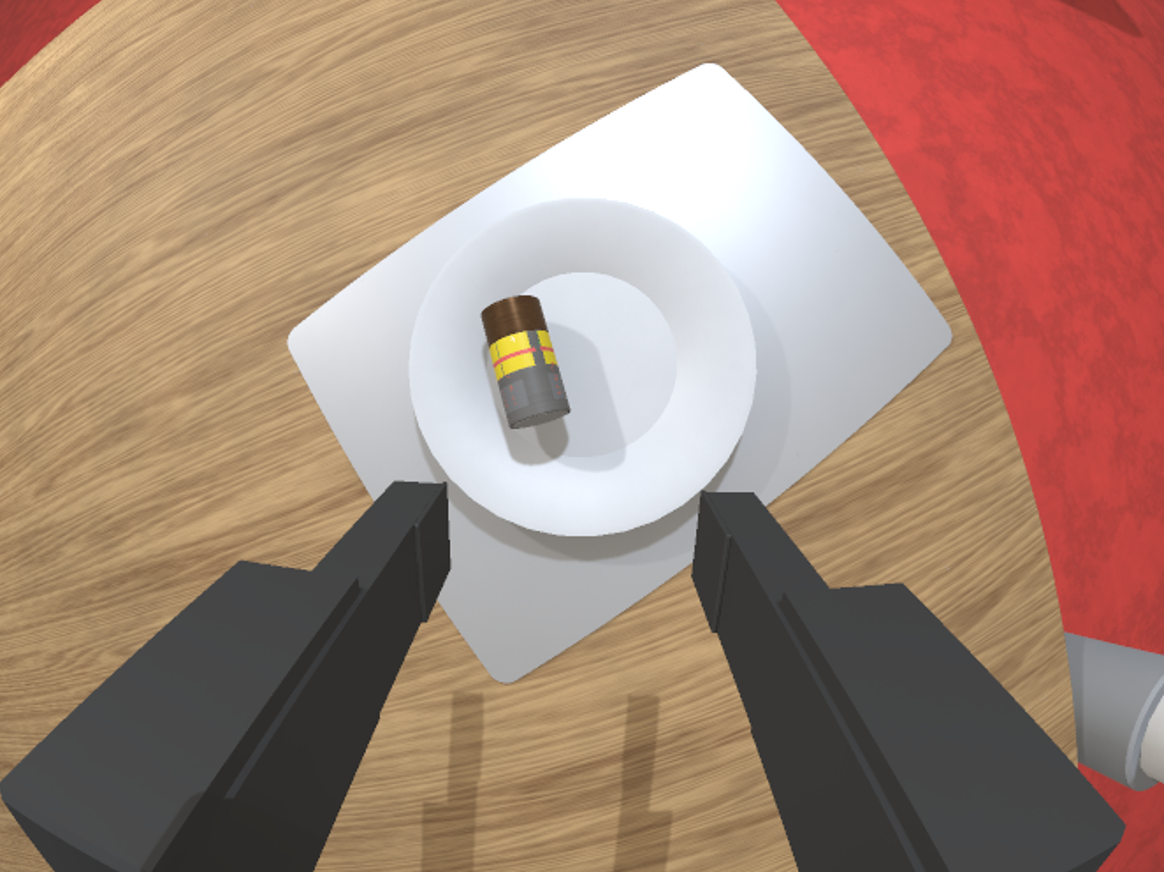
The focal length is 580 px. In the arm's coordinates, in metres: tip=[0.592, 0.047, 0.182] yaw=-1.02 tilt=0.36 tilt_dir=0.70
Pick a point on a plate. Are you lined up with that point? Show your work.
Plate: at (618, 357)
Spot straight below the gripper: (585, 517)
Gap right in the image ≈ 0.011 m
Gap up in the image ≈ 0.070 m
Image right, in the arm's axes = (cos(yaw), sin(yaw)) = (cos(-1.02), sin(-1.02)) = (0.523, -0.852)
Image up, in the arm's axes = (-sin(yaw), cos(yaw)) = (0.852, 0.523)
Move = gap right × image right + gap up × image up = 0.011 × (0.523, -0.852) + 0.070 × (0.852, 0.523) = (0.065, 0.027) m
Target = tip + move = (0.592, 0.047) + (0.065, 0.027) = (0.657, 0.074) m
Length of the move = √(0.065² + 0.027²) = 0.070 m
Lined up (within 0.02 m)? 0.070 ≥ 0.02, so no
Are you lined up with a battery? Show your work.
Battery: at (524, 363)
Spot straight below the gripper: (585, 517)
Gap right in the image ≈ -0.025 m
Gap up in the image ≈ 0.060 m
Image right, in the arm's axes = (cos(yaw), sin(yaw)) = (cos(-1.02), sin(-1.02)) = (0.523, -0.852)
Image up, in the arm's axes = (-sin(yaw), cos(yaw)) = (0.852, 0.523)
Move = gap right × image right + gap up × image up = -0.025 × (0.523, -0.852) + 0.060 × (0.852, 0.523) = (0.038, 0.053) m
Target = tip + move = (0.592, 0.047) + (0.038, 0.053) = (0.630, 0.100) m
Length of the move = √(0.038² + 0.053²) = 0.065 m
Lined up (within 0.02 m)? 0.065 ≥ 0.02, so no
